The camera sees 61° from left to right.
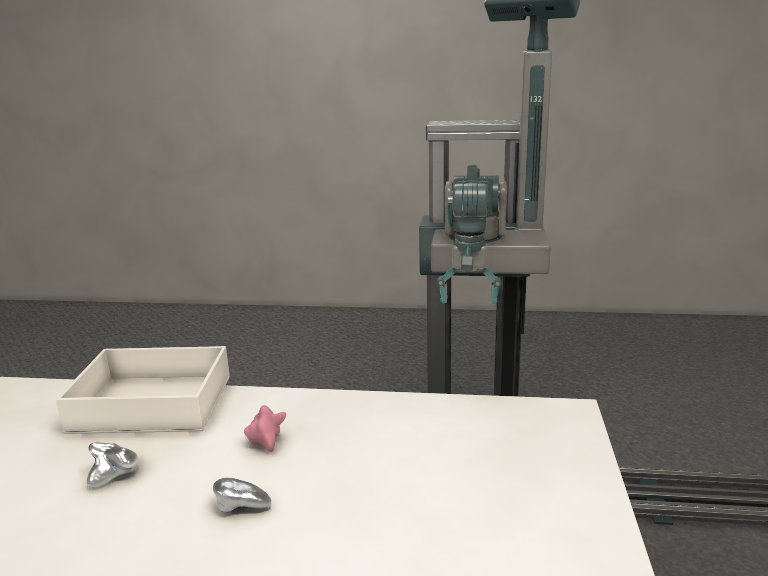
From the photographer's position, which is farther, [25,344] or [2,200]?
[2,200]

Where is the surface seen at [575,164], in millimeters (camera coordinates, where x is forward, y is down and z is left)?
(3614, -679, -1052)

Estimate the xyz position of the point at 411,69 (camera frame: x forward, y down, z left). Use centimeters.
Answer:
(355.3, -118.1, -14.9)

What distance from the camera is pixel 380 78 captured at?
11.781ft

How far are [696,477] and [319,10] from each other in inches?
112.35

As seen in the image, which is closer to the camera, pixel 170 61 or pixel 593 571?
pixel 593 571

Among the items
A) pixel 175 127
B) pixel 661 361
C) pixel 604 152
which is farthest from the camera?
pixel 175 127

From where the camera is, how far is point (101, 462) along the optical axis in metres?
1.32

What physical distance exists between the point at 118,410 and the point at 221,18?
276.0cm

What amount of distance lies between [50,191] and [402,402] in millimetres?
3393

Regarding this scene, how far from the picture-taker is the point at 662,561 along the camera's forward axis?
80.22 inches

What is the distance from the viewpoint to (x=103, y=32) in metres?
3.70

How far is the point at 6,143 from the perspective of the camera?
157.97 inches

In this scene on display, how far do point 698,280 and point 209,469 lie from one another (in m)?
3.25

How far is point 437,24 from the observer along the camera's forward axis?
11.344 ft

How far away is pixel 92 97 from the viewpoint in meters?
3.84

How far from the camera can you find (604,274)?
149.93 inches

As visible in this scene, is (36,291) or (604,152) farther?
(36,291)

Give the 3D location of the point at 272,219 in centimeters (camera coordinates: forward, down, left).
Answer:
(395.8, -41.2, 67.1)

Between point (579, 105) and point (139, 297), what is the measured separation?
2925mm

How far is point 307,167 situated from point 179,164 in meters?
0.78

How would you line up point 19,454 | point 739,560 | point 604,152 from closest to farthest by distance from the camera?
1. point 19,454
2. point 739,560
3. point 604,152

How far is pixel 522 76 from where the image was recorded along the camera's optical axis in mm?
1938
